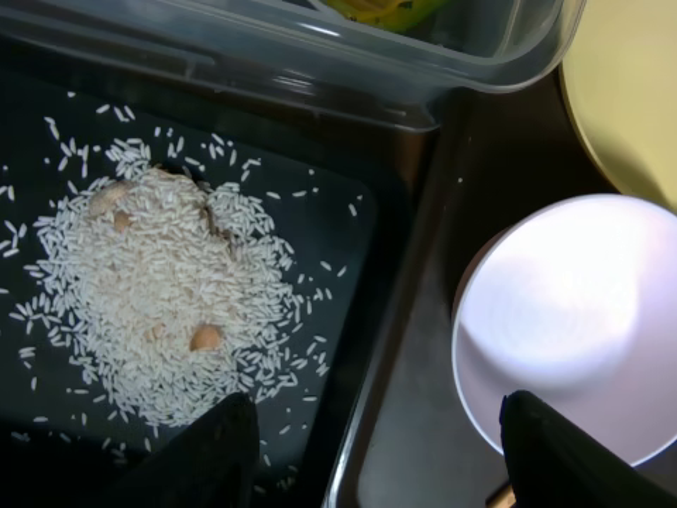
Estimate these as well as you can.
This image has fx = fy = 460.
Camera-to-spot at pixel (x=174, y=325) range?
Answer:
The spot at pixel (x=174, y=325) sits about 0.215 metres away.
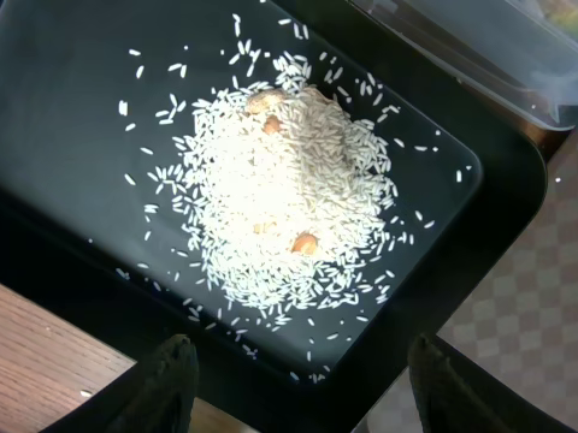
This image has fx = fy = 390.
Camera-to-spot at pixel (x=395, y=378) range?
Answer:
The spot at pixel (x=395, y=378) sits about 0.190 metres away.
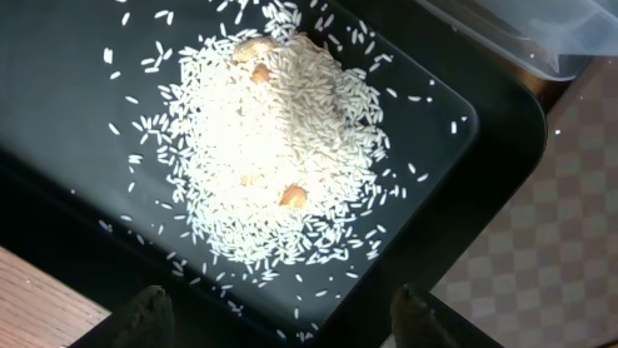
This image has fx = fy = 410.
Camera-to-spot at pixel (x=503, y=119) range?
Answer:
The spot at pixel (x=503, y=119) sits about 0.197 metres away.
